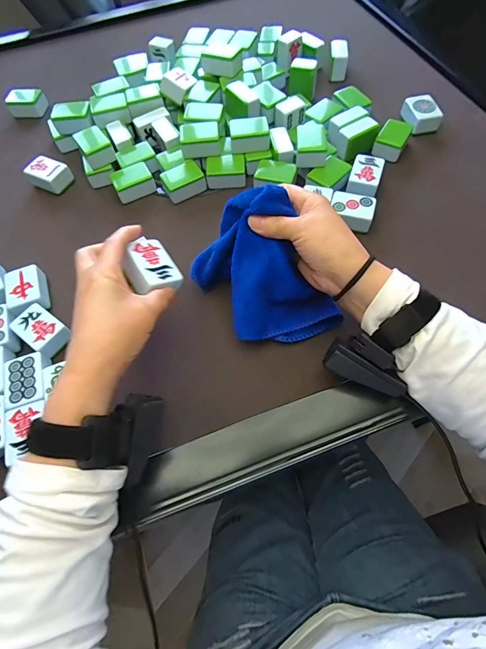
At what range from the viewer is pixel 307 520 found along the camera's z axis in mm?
555

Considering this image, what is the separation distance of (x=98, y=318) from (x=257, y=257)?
0.16 metres

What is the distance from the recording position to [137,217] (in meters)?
0.47

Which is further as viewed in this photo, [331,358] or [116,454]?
[331,358]

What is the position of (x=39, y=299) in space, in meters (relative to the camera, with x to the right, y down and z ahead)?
(-0.226, -0.028, 0.386)

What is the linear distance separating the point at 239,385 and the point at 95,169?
0.36 meters

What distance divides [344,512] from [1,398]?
0.47 meters

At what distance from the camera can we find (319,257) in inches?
11.87

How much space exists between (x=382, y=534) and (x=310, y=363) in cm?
29.2

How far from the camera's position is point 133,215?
469 mm

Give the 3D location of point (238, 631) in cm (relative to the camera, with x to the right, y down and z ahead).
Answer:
(-0.5, 36.0, 40.7)

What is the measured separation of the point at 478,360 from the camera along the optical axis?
10.88 inches

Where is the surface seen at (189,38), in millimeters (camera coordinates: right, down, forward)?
(-86, -464, 564)

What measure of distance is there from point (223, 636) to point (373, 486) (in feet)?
0.92

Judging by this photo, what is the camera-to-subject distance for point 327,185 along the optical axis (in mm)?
439

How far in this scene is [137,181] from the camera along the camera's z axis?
18.40 inches

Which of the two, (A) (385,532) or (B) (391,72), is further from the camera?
(B) (391,72)

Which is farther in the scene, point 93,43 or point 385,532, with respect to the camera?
point 93,43

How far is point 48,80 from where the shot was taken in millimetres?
585

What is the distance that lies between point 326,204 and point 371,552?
1.437 feet

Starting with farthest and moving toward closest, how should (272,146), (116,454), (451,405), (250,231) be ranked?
(272,146) → (250,231) → (451,405) → (116,454)

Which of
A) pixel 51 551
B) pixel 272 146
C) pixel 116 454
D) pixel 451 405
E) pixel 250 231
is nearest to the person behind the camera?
pixel 51 551

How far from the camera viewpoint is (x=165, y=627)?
2.539 feet
